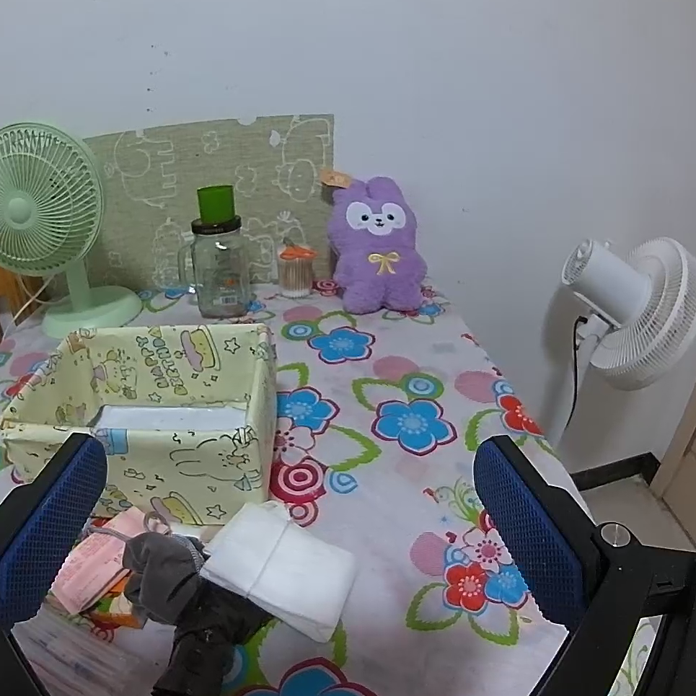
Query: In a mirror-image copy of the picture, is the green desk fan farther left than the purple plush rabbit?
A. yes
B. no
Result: B. no
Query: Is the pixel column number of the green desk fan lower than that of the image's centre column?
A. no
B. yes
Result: B. yes
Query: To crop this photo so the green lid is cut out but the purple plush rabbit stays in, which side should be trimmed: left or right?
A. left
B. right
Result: A. left
